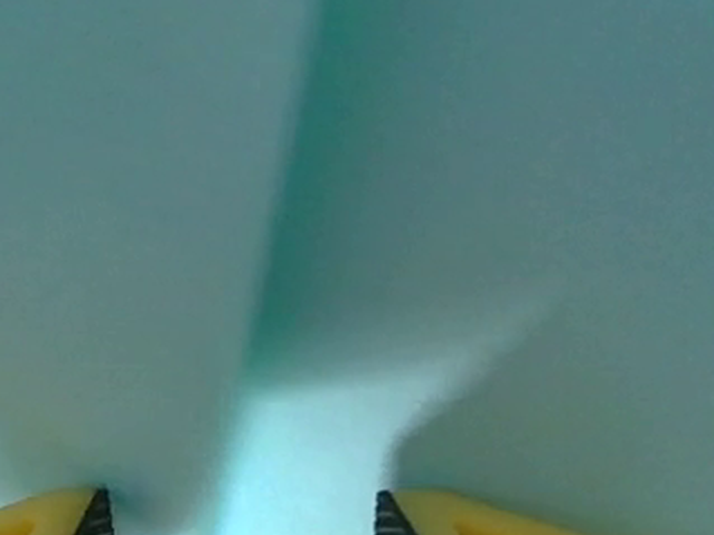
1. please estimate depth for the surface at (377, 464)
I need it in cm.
9.7 cm
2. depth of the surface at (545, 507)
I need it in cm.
9.3 cm
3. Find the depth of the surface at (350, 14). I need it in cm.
7.5 cm
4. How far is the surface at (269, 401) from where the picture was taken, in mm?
98 mm
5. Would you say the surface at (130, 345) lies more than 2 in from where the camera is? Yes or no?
yes
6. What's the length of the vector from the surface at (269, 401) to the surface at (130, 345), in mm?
18 mm
